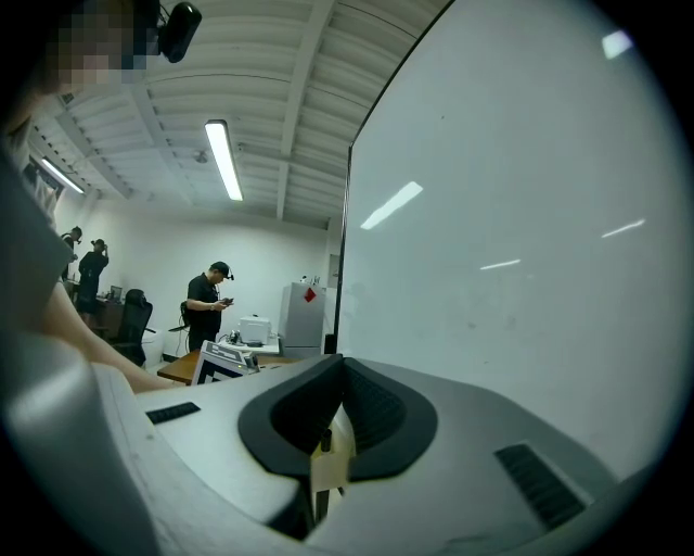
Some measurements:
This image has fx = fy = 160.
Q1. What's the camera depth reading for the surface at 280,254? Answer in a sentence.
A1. The depth of the surface at 280,254 is 2.49 meters.

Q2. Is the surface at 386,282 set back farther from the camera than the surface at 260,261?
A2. no

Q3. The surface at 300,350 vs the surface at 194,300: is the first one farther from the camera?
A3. yes

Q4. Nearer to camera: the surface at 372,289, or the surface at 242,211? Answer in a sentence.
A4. Measured from the camera, the closer of the surface at 372,289 and the surface at 242,211 is the surface at 372,289.

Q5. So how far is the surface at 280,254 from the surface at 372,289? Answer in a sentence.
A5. distance from the surface at 280,254 to the surface at 372,289 is roughly 2.53 meters

